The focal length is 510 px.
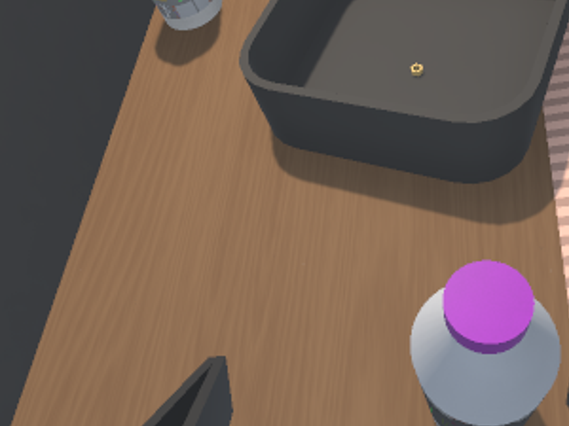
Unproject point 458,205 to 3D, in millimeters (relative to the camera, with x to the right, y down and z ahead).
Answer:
(134, -6, 378)

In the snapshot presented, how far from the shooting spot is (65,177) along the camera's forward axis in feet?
2.551

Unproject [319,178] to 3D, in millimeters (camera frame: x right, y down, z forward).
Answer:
(31, -28, 432)

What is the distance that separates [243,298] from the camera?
1.300ft

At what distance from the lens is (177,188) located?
476 mm

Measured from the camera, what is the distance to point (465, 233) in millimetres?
364

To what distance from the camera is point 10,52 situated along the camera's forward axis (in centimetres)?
72.1

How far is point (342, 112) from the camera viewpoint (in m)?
0.379

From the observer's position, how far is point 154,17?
62.0 centimetres

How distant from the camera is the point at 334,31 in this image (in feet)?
1.688
